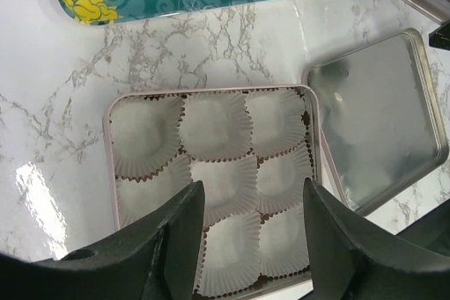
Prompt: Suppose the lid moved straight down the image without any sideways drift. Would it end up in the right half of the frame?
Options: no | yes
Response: yes

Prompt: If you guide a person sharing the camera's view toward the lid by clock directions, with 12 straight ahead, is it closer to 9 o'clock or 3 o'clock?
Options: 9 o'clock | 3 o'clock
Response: 3 o'clock

